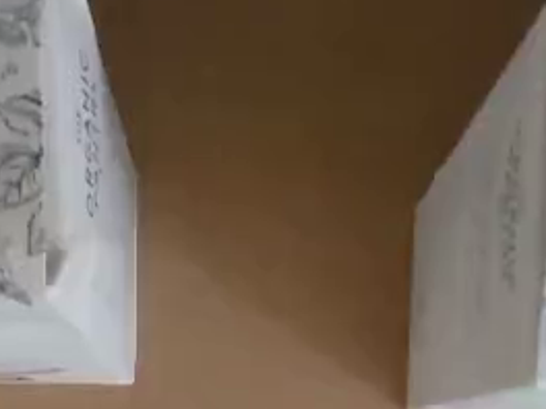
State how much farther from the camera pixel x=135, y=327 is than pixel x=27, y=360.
About 8.9 cm
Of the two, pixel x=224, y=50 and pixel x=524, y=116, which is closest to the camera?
Pixel x=524, y=116
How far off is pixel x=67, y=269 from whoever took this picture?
About 20.7 cm
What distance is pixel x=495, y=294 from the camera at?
About 23.7 cm
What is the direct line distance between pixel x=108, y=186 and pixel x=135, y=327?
About 12.1 cm
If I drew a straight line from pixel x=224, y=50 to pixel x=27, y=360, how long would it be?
About 14.6 cm
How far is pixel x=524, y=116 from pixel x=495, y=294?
About 3.7 cm
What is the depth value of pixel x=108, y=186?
About 25.7 cm
